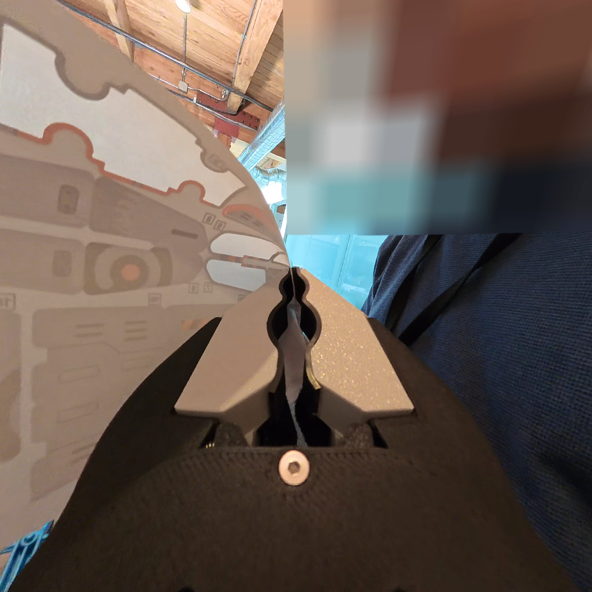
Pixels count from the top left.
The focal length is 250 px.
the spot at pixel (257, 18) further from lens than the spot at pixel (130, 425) Yes
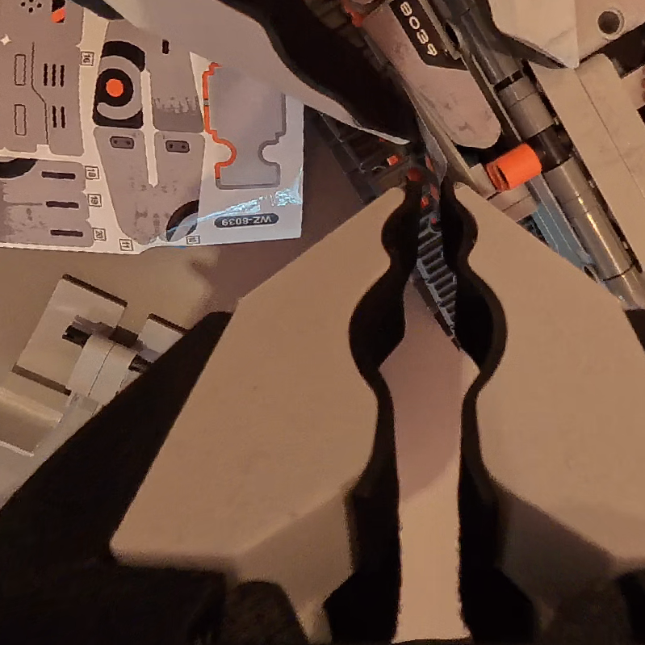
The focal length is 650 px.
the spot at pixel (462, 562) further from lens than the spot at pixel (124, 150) Yes
